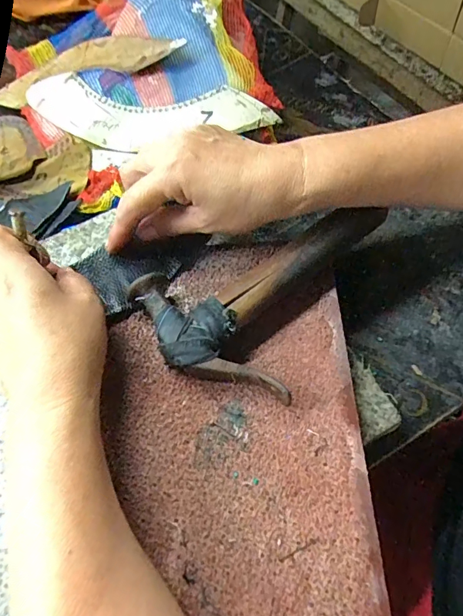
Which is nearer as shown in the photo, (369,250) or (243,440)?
(243,440)

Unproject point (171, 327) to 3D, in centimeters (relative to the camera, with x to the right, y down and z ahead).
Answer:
(-3.7, 1.2, 25.9)

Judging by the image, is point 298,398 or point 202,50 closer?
point 298,398

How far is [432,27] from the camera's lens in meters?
0.848

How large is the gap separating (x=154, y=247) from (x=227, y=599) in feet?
0.738

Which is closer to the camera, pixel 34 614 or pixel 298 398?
pixel 34 614

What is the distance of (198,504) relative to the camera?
23.6 centimetres

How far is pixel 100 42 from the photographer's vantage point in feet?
1.497

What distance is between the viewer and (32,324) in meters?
0.227

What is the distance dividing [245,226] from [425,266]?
0.163m

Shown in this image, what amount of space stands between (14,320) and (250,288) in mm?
138

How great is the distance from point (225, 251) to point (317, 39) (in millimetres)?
1426

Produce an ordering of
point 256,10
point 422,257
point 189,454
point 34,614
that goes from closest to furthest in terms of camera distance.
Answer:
point 34,614 < point 189,454 < point 422,257 < point 256,10

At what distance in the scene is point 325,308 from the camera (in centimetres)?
28.7

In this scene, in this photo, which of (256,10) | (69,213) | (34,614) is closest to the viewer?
(34,614)

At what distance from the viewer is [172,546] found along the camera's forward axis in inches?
8.92

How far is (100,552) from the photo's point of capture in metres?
0.185

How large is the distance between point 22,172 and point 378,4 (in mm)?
914

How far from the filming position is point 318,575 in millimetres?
215

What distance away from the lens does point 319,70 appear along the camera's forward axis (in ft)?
1.552

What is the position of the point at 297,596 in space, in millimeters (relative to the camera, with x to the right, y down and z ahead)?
(33, 146, 212)

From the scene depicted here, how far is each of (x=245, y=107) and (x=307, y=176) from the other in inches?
7.36

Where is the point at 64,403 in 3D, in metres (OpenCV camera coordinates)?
(-0.083, 0.048, 0.210)
